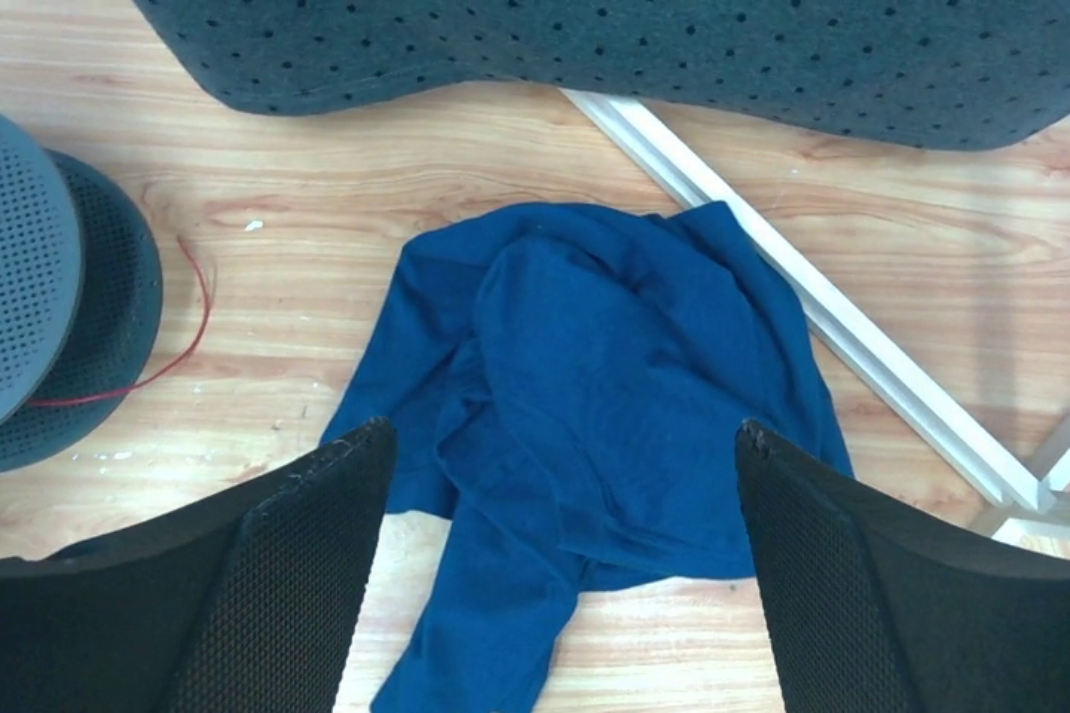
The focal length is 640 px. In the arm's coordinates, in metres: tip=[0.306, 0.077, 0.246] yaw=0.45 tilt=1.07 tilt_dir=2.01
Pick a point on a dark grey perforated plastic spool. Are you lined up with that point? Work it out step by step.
Dark grey perforated plastic spool: at (23, 244)
Spot straight below the gripper: (569, 463)
Offset right in the picture ~ -0.272 m
Offset up in the picture ~ 0.105 m
Picture right, in the arm's axes = (cos(yaw), sin(yaw)) = (cos(0.45), sin(0.45)) = (0.900, 0.435)
Picture up, in the arm's axes = (-sin(yaw), cos(yaw)) = (-0.435, 0.900)
Move = offset right * picture right + offset up * picture up = -0.272 * (0.900, 0.435) + 0.105 * (-0.435, 0.900) = (-0.290, -0.024) m
Target = tip + move = (0.306, 0.077) + (-0.290, -0.024) = (0.016, 0.053) m
Length of the move = sqrt((-0.290)**2 + (-0.024)**2) = 0.291 m
Lined up (within 0.02 m)? 0.291 >= 0.02, so no
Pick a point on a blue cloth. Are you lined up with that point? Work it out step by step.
Blue cloth: at (587, 337)
Spot straight below the gripper: (569, 463)
Offset right in the picture ~ 0.009 m
Offset up in the picture ~ 0.060 m
Picture right, in the arm's axes = (cos(yaw), sin(yaw)) = (cos(0.45), sin(0.45)) = (0.900, 0.435)
Picture up, in the arm's axes = (-sin(yaw), cos(yaw)) = (-0.435, 0.900)
Move = offset right * picture right + offset up * picture up = 0.009 * (0.900, 0.435) + 0.060 * (-0.435, 0.900) = (-0.018, 0.058) m
Target = tip + move = (0.306, 0.077) + (-0.018, 0.058) = (0.288, 0.135) m
Length of the move = sqrt((-0.018)**2 + 0.058**2) = 0.061 m
Lined up (within 0.02 m)? 0.061 >= 0.02, so no
